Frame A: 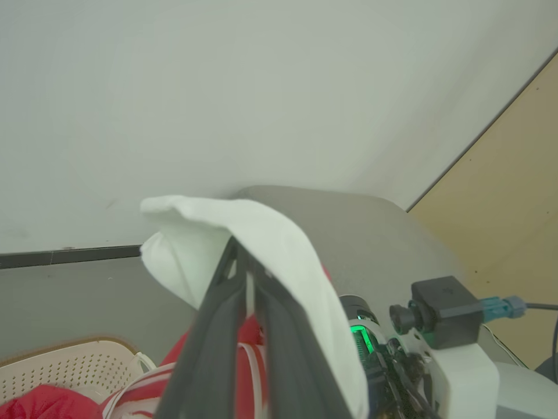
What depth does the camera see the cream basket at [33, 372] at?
Approximately 39.0 cm.

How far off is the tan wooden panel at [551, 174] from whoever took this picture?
About 149.3 cm from the camera.

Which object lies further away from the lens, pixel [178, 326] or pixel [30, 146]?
Pixel [178, 326], it's more distant.

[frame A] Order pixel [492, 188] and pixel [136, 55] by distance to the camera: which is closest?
Pixel [136, 55], by the look of it.

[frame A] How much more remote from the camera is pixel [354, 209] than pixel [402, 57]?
Looks like 20.1 cm.

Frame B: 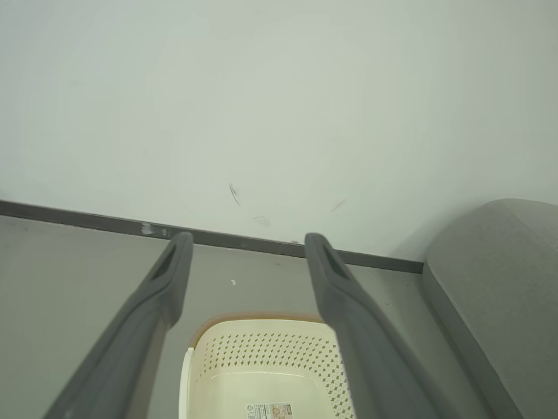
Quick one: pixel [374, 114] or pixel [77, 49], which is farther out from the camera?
Pixel [374, 114], it's more distant.

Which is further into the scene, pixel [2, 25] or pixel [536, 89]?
Farther: pixel [536, 89]

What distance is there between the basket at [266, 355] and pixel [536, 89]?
Somewhere around 68.6 cm.

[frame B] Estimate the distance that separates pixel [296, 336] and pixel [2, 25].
They're about 68.7 cm apart.

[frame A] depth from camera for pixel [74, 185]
Somewhere near 53.1 cm.

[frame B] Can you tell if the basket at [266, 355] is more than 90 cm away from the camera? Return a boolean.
false

